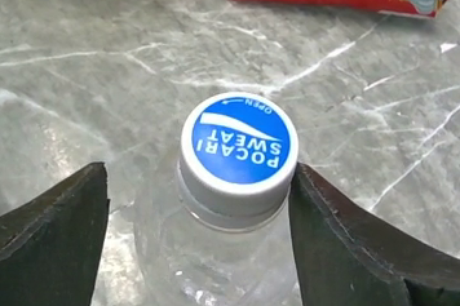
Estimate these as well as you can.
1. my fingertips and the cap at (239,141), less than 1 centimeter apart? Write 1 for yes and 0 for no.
0
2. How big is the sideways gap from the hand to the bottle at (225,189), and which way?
right 1 centimeter
